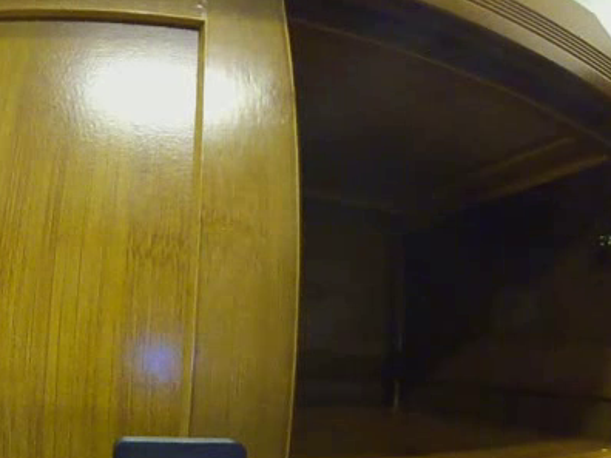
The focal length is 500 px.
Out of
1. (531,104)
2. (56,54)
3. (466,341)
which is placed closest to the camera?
(56,54)

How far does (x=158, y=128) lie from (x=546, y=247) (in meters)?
0.344

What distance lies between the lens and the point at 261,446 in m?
0.137

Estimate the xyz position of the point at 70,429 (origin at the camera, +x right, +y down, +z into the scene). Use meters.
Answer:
(-0.066, 0.064, 0.118)

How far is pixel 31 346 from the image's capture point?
12.1 cm

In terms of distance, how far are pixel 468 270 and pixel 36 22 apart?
0.438 meters

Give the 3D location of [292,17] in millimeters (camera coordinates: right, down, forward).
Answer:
(2, -113, 215)

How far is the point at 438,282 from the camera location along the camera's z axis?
0.525 metres

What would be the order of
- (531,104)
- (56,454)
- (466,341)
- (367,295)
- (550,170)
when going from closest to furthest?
(56,454) → (531,104) → (550,170) → (466,341) → (367,295)

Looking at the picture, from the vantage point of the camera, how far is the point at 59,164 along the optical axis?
0.141m

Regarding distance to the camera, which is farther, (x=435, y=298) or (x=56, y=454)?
(x=435, y=298)

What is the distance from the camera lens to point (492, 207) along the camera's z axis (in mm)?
460

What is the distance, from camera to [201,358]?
0.458ft

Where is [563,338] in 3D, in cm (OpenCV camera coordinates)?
(21.1, 7.8, 35.0)

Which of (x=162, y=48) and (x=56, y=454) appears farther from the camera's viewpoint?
(x=162, y=48)

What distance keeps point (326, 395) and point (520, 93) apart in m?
0.403

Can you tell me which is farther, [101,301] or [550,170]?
[550,170]

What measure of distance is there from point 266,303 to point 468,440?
0.801 feet

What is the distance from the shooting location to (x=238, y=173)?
0.536 feet

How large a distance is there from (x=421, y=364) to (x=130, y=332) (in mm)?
443

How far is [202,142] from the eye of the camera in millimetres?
162

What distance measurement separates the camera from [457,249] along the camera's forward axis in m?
0.506

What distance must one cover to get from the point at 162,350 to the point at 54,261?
0.045 metres
